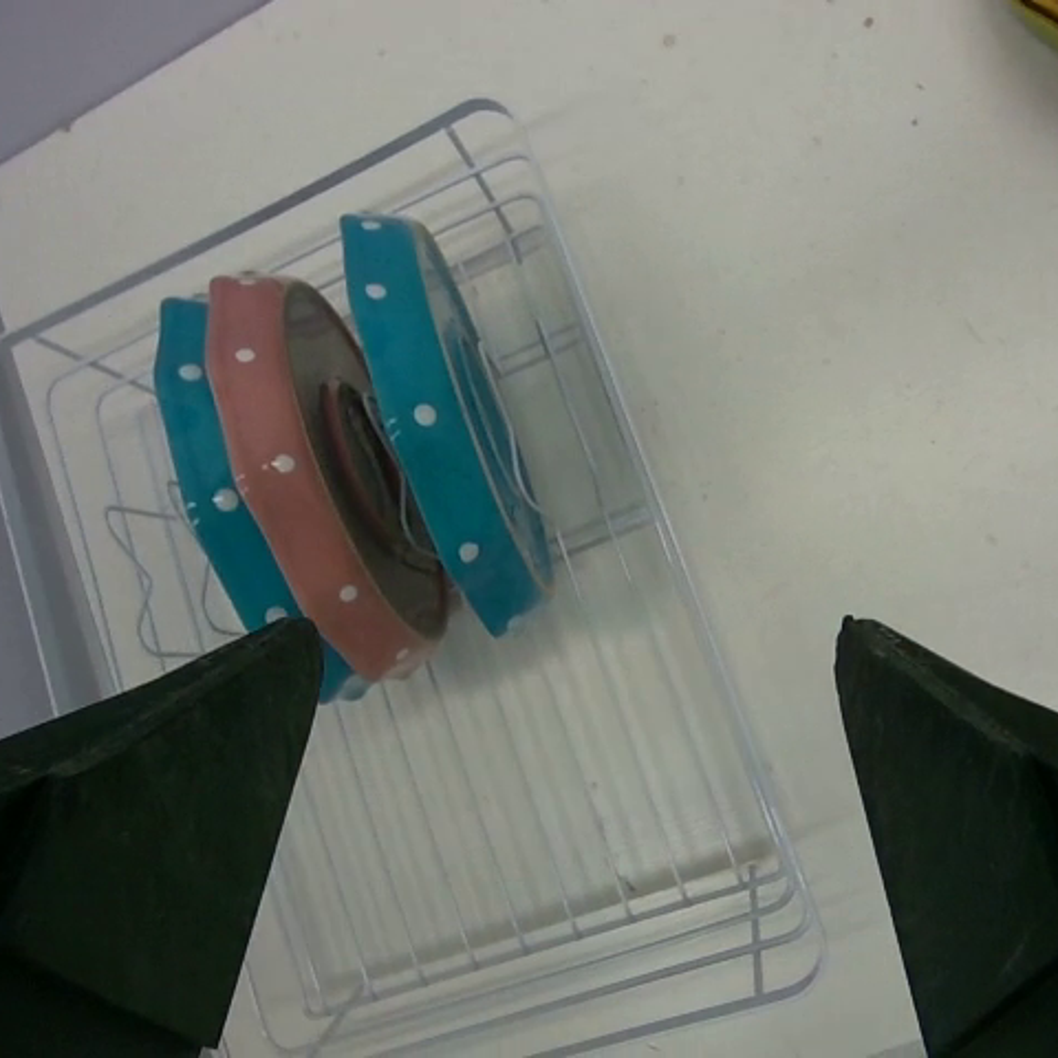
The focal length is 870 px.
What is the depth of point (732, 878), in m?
0.435
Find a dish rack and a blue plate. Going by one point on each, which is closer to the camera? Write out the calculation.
Dish rack: pixel (536, 860), depth ≈ 45.6 cm
Blue plate: pixel (437, 397), depth ≈ 28.8 cm
Depths: 28.8 < 45.6
Answer: blue plate
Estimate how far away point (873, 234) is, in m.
0.444
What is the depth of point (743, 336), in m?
0.456
